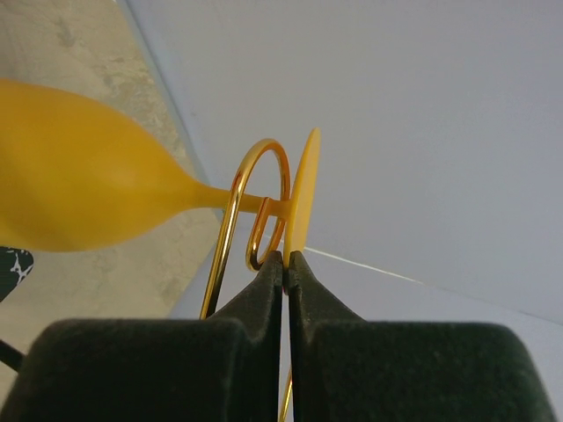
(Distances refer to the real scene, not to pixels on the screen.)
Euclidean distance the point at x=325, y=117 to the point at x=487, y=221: 24.0cm
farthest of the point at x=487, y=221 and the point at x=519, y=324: the point at x=519, y=324
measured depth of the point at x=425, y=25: 28.3cm
